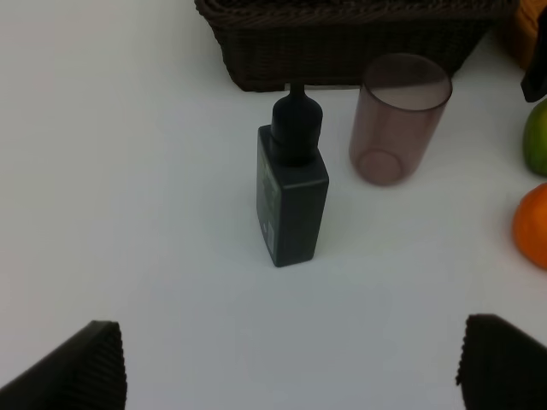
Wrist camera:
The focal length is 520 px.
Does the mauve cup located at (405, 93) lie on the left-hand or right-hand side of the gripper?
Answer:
right
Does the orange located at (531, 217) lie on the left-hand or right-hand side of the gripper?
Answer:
right
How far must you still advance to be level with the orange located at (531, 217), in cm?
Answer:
26.5
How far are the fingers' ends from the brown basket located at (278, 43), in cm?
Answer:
38.6
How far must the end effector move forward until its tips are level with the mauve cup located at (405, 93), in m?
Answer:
0.313
